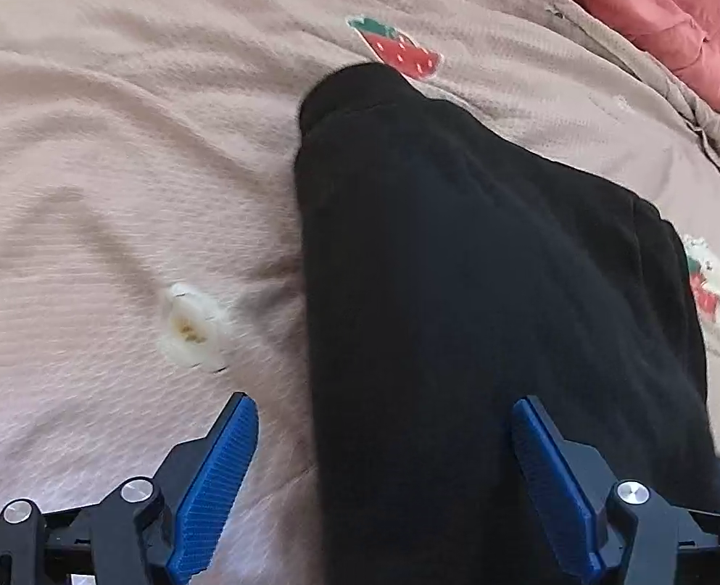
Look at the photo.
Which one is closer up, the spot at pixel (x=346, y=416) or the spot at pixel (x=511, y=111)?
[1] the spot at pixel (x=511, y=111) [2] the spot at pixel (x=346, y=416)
2
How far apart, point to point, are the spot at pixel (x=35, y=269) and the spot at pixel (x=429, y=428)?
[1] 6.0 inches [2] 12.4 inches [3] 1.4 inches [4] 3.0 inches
1
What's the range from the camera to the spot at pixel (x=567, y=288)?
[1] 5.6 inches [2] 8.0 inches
1
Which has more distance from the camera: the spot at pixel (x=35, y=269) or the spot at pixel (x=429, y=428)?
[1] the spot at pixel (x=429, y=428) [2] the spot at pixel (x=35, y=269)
2
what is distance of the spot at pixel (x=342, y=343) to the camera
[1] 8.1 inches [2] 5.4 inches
2
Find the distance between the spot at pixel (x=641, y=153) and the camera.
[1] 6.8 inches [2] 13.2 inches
2
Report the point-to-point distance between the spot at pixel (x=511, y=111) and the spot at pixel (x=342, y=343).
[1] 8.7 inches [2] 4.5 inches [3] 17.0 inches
1
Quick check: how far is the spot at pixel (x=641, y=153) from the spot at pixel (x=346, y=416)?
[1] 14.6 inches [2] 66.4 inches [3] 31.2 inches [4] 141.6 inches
1
